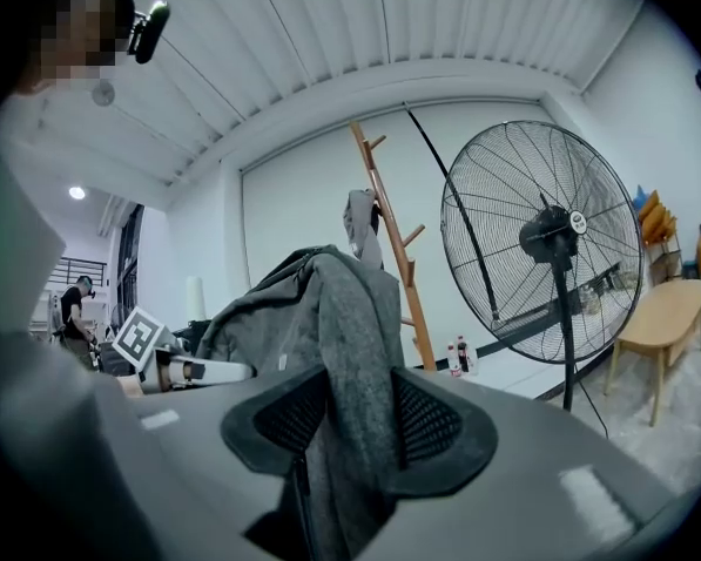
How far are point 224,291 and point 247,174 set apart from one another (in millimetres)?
1216

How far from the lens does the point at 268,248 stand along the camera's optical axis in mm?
1379

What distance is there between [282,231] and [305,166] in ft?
2.010

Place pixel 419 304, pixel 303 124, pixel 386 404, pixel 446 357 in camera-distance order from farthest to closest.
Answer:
pixel 303 124 > pixel 446 357 > pixel 419 304 > pixel 386 404

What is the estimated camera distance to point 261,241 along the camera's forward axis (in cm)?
140.2

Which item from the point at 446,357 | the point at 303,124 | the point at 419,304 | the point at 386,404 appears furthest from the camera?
the point at 303,124

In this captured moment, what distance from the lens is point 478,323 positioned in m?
0.976

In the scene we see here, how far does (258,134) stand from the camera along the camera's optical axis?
124.5 centimetres

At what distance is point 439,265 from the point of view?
1066mm

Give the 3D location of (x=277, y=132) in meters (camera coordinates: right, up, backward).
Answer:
(-0.672, 1.340, -1.271)

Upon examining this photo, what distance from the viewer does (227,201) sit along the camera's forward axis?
1.340 metres

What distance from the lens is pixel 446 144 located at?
1.087m

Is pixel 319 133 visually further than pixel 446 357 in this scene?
Yes

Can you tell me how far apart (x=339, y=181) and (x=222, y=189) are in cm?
109.0

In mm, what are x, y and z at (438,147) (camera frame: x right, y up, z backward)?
(678, 1051, -1102)

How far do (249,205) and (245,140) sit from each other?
2.112 feet

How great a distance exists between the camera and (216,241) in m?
1.280

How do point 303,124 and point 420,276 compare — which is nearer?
point 420,276

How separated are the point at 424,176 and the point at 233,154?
1.758 meters

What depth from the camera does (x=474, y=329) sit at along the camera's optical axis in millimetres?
979

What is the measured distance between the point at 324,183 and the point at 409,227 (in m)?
0.744

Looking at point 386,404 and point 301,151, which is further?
point 301,151

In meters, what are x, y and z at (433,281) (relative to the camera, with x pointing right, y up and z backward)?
(0.536, -0.003, -1.070)
